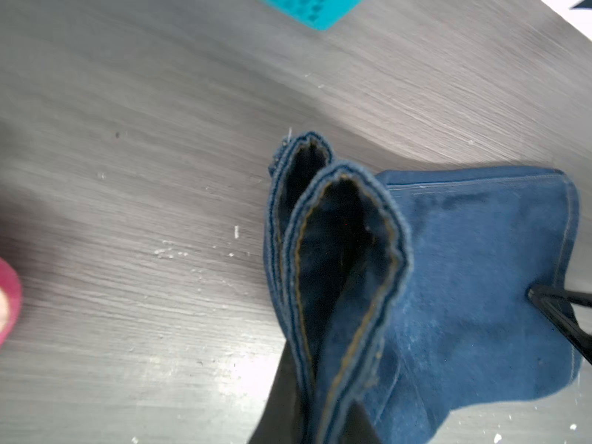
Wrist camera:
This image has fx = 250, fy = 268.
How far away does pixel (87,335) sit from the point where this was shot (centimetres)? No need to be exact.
~19 cm
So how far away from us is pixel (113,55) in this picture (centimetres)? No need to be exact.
~19 cm
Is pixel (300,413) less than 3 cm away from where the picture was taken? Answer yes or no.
no
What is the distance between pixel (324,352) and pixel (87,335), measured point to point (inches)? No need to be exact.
~8 in
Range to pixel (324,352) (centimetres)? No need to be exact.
~8 cm
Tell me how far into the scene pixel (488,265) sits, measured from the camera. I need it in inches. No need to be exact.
~10 in
